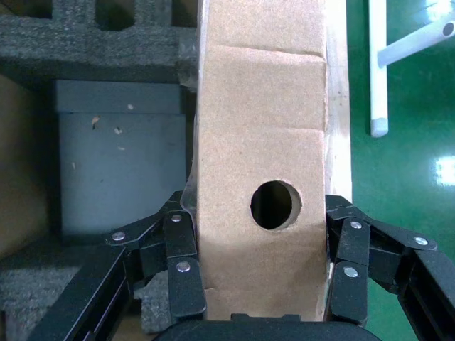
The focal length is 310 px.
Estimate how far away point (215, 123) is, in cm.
11.5
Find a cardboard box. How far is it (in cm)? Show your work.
Pixel: (262, 106)
Endpoints: (197, 159), (323, 160)
Apparent size = √((323 − 197)² + (160 − 159)²) = 126 px
Real size ≈ 4.9 cm
Distance from the camera = focal length × real size / apparent size = 310 × 4.9 / 126 = 12.1 cm
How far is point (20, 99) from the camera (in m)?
0.38
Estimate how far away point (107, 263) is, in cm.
9.5
